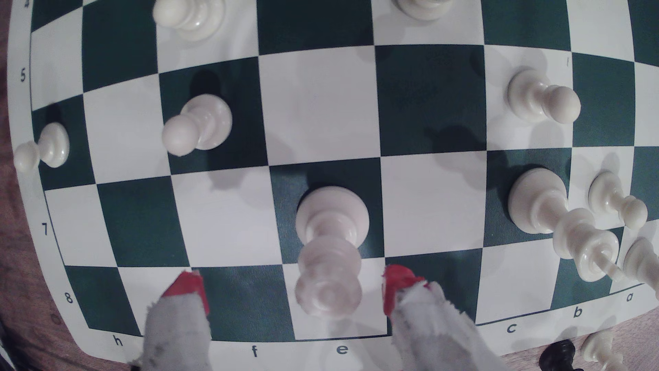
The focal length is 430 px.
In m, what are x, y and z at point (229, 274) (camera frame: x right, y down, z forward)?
(-0.044, 0.030, 0.153)

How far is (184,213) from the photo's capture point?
14.5cm

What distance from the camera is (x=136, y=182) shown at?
14.1cm

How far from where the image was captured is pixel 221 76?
0.426 ft

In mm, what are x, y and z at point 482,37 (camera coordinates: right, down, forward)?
(45, -52, 126)

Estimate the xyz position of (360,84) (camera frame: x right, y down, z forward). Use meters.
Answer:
(0.005, -0.035, 0.131)

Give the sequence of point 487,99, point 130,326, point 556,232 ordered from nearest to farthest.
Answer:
1. point 556,232
2. point 487,99
3. point 130,326

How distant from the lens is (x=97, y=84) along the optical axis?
128mm

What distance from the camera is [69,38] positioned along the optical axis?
0.398 feet

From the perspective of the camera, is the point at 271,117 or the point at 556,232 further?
the point at 271,117

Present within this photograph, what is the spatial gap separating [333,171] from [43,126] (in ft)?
0.420

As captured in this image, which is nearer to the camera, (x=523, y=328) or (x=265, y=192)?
(x=265, y=192)

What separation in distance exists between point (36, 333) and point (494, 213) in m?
0.256

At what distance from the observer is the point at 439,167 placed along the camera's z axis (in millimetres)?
140

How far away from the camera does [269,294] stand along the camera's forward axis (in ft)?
0.509

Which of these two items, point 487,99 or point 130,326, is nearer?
point 487,99

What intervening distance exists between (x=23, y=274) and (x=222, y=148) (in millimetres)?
149

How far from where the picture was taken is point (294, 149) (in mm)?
138

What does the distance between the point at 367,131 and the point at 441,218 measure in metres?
0.041

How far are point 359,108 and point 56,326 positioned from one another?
197 mm

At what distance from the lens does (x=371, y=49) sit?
0.420 feet

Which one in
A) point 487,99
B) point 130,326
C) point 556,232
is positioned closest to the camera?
point 556,232

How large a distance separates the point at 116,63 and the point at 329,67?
3.12 inches
